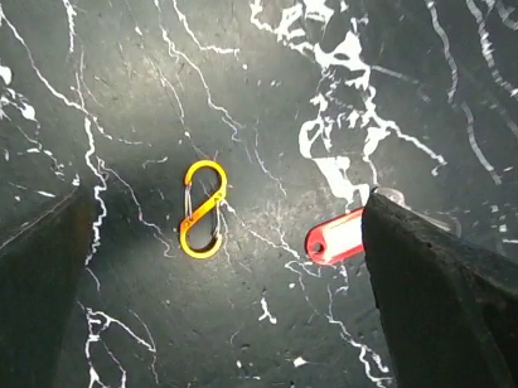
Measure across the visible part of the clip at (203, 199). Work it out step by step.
Actual size ≈ 5.1 cm
Edge pixels: (198, 258), (207, 161)
Apparent size = √((207 - 198)² + (258 - 161)²) = 97 px
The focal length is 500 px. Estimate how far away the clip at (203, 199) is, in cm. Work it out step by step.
Depth = focal length × actual size / apparent size = 500 × 5.1 / 97 = 26.3 cm
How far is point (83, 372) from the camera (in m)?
0.250
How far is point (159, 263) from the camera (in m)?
0.258
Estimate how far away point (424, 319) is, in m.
0.096
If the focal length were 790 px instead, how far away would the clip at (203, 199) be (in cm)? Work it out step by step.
Depth = focal length × actual size / apparent size = 790 × 5.1 / 97 = 41.5 cm
